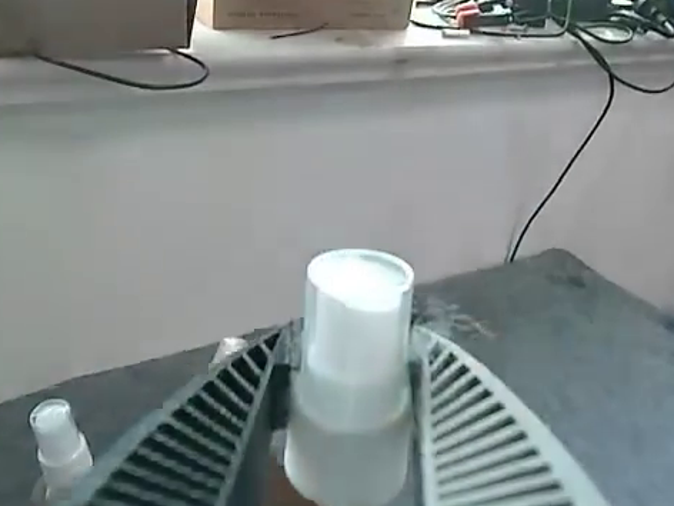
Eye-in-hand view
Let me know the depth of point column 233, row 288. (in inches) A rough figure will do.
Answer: 22 inches.
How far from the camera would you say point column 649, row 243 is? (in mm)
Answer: 896 millimetres.
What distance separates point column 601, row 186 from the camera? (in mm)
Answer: 777 millimetres.
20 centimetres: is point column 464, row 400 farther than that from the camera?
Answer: No.
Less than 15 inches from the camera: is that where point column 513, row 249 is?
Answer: No.
